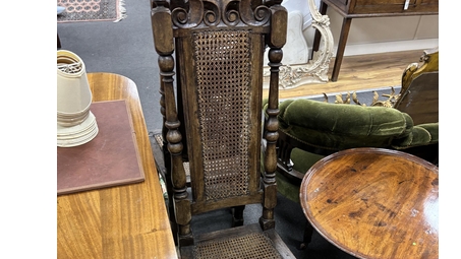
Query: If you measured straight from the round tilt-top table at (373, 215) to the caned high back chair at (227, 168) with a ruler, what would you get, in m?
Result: 0.51
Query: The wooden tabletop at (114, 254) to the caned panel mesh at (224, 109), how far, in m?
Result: 0.58
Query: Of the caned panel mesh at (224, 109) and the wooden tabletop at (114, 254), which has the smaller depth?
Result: wooden tabletop
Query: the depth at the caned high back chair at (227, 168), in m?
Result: 1.73
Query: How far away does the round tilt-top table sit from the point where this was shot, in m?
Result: 1.70
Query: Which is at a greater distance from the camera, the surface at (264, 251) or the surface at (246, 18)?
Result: surface at (264, 251)
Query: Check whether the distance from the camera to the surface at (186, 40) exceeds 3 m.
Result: no
